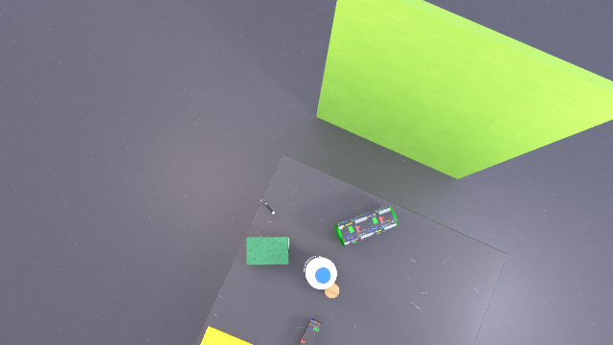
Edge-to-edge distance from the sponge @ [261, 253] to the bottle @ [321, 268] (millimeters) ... 37 millimeters
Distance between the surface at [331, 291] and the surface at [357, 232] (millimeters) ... 143 millimeters
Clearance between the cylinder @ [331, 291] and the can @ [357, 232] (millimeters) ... 84 millimeters
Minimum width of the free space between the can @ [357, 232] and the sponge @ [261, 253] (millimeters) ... 108 millimeters
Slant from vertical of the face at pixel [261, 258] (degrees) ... 90°
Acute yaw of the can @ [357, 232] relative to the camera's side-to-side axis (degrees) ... 20°
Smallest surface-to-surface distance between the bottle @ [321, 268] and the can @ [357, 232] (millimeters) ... 46 millimeters
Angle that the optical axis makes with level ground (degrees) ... 81°
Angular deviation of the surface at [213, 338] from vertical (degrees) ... 90°
